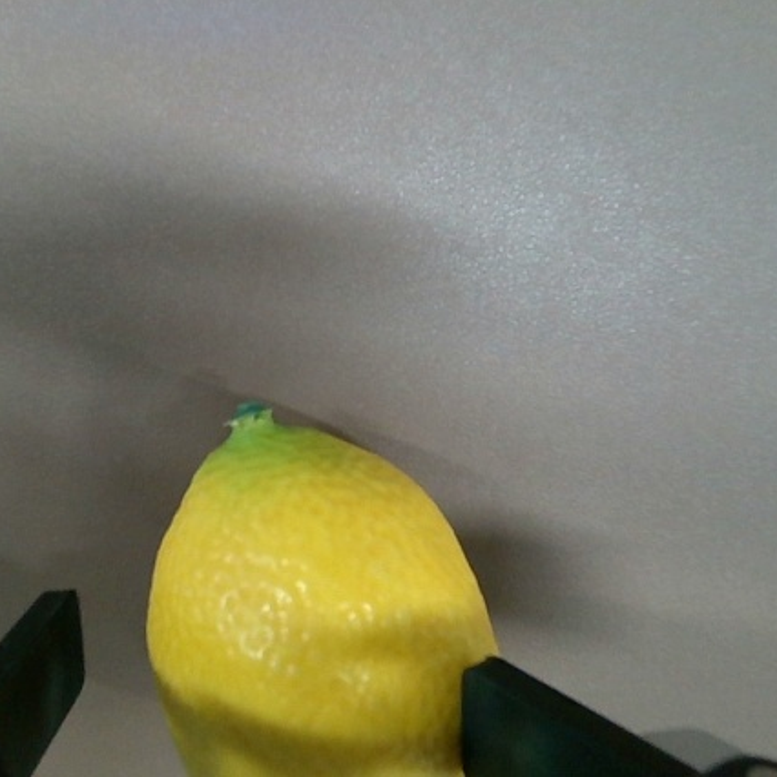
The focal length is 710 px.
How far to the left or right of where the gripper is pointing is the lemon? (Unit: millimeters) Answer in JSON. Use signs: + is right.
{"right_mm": 7}
